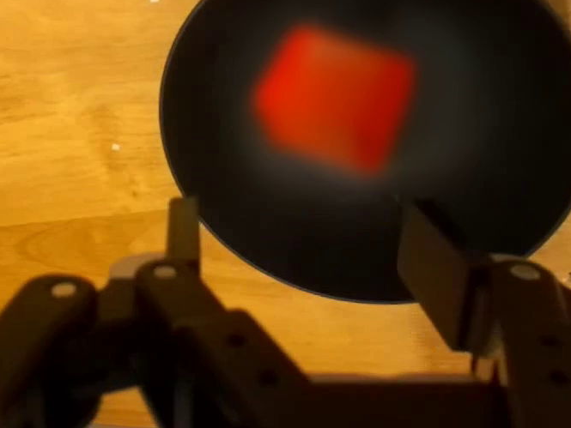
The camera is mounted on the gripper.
Is the distance from the camera to the red cube-shaped block seen at (337, 101) smaller than the distance from the camera to the surface at (280, 355)? Write 1 for yes and 0 for no.

0

distance camera the surface at (367, 265)
(in centimetres) Round it. Tell me briefly.

The surface at (367, 265) sits about 32 cm away.

How far does the camera sit from the surface at (507, 225)? (in centimetres) Round it. Tell me briefly.

Around 28 cm.

Work out whether the surface at (548, 88) or the surface at (381, 300) is the more distant one. Tell me briefly.

I'd go with the surface at (381, 300).

What's the camera's distance to the surface at (115, 127)? (in centimetres) Round it. Tell me briefly.

It's 38 cm away.

What depth does the camera see the surface at (387, 11) at? (in centimetres) Round it. Tell me briefly.

Maybe 27 cm.

Between the surface at (280, 355) and the red cube-shaped block seen at (337, 101), how far is it? (in centimetres) Round it. Tell me briefly.

Straight line: 22 cm.

